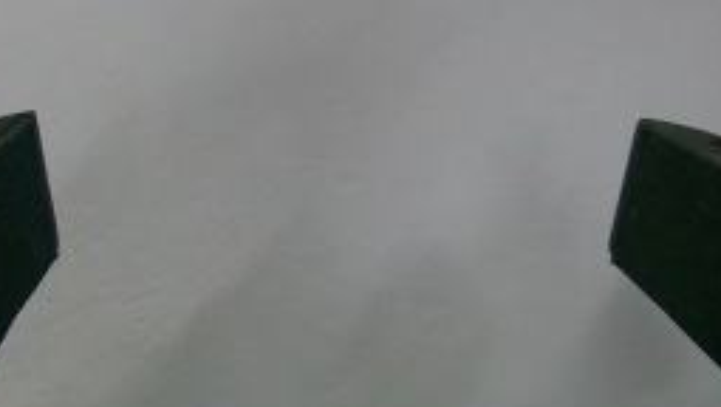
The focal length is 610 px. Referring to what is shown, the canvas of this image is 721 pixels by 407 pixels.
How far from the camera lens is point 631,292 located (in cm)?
12.8

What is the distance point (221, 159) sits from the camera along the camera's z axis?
145 millimetres

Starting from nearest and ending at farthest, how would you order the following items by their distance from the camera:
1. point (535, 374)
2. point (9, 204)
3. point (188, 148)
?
1. point (9, 204)
2. point (535, 374)
3. point (188, 148)

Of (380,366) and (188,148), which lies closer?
(380,366)

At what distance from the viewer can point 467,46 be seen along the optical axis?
0.156 meters

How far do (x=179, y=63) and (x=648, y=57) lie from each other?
0.117m

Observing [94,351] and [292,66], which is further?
[292,66]

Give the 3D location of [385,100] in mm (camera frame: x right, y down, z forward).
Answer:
(6, -25, 150)

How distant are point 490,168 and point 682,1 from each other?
2.73 inches

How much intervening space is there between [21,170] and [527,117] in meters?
0.109

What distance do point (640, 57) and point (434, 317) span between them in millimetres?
82

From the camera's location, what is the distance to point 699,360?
0.123 metres

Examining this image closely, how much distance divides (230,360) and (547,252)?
0.069 meters

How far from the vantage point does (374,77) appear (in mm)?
153

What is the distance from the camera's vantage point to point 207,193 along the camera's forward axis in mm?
141

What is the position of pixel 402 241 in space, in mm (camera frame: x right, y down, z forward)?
(9, 8, 135)

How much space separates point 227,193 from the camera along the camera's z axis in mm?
141

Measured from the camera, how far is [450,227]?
13.6 centimetres

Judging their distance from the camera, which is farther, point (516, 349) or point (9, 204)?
point (516, 349)

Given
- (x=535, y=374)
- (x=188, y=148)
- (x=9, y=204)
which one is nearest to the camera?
(x=9, y=204)

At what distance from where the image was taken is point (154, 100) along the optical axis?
0.503 ft

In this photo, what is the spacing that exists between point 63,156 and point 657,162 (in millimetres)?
130

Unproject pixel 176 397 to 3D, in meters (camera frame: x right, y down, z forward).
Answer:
(-0.037, 0.039, 0.122)
